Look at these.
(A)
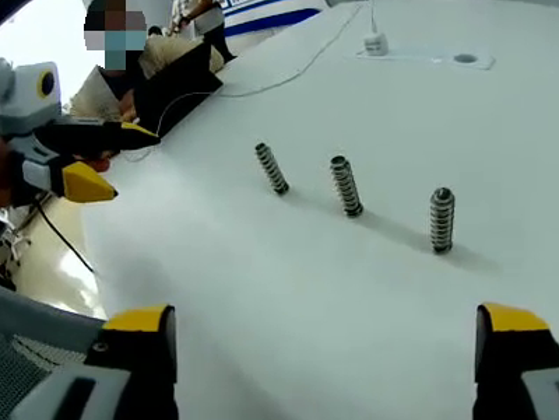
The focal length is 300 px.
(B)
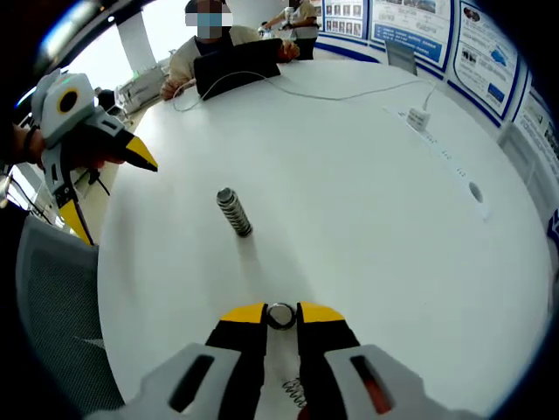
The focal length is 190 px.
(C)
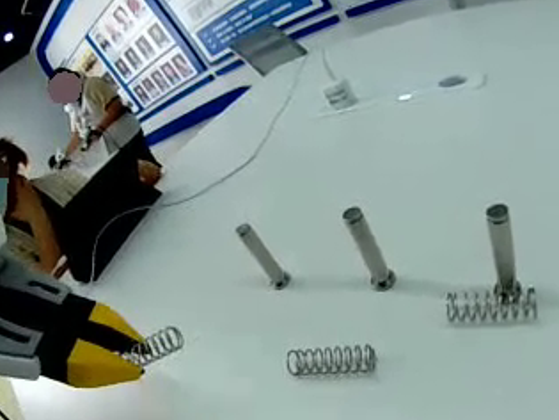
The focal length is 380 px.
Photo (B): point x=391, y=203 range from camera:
6.9 inches.
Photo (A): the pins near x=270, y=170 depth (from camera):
11.0 inches.
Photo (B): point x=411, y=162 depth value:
8.1 inches.
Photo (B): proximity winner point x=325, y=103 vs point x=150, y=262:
Point x=150, y=262.
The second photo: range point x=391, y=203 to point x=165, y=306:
10.0 inches.
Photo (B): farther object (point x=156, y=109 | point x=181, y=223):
Point x=156, y=109.
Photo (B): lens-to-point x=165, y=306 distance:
5.3 inches.
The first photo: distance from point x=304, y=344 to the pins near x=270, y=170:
6.4 inches.
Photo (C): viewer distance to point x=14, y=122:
145.2 inches.
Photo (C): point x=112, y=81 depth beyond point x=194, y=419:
130.9 inches.
